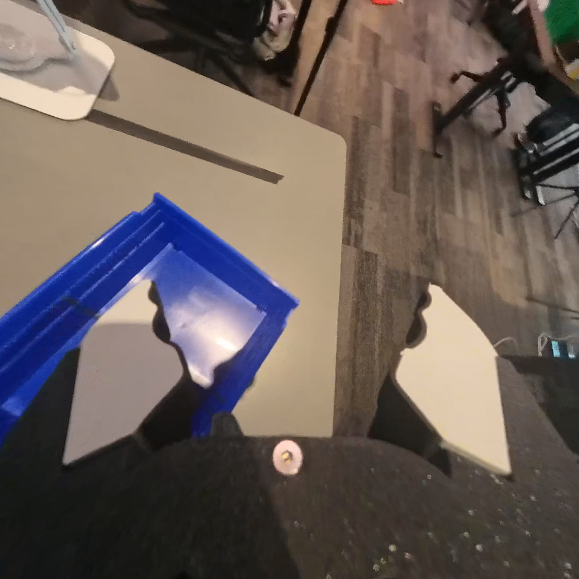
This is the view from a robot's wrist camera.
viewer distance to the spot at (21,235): 309 millimetres
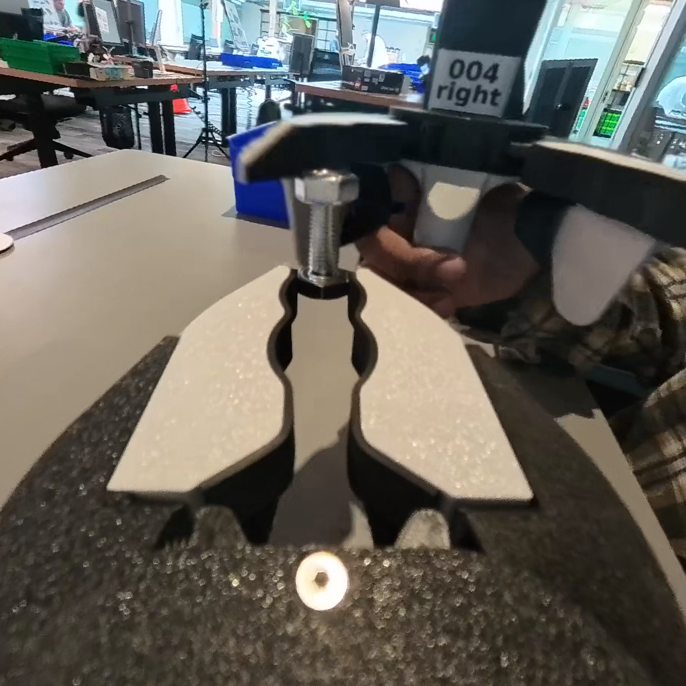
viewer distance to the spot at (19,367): 272 millimetres
